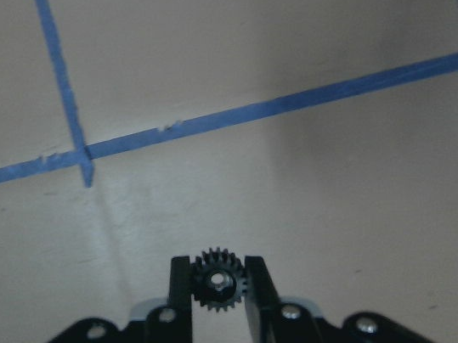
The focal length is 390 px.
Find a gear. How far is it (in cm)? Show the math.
Position in the image: (218, 281)
Edges: (217, 248), (220, 309)
Apparent span = √((220 - 217)² + (309 - 248)²) = 61 px
Actual span ≈ 2.3 cm
Depth = focal length × actual span / apparent span = 390 × 2.3 / 61 = 14.7 cm
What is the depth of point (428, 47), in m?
0.22
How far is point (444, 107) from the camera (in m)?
0.23
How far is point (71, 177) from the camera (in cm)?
26.6
